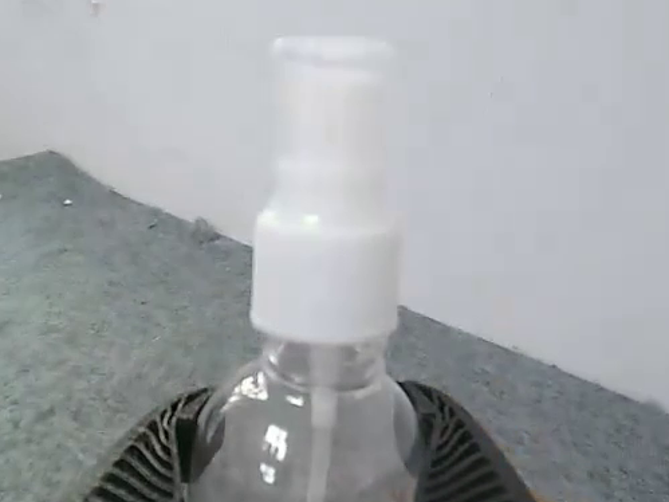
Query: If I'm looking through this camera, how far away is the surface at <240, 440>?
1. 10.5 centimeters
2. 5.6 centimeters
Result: 1
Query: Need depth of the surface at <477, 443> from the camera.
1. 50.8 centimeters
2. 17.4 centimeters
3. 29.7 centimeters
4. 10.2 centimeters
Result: 4
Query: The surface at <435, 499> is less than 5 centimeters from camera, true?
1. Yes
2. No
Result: 2
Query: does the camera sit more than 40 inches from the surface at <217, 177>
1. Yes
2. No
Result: 2
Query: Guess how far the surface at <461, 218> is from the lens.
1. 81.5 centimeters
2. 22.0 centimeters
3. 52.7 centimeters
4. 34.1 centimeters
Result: 3
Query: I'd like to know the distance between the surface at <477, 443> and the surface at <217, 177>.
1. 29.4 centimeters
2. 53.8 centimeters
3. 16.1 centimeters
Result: 2
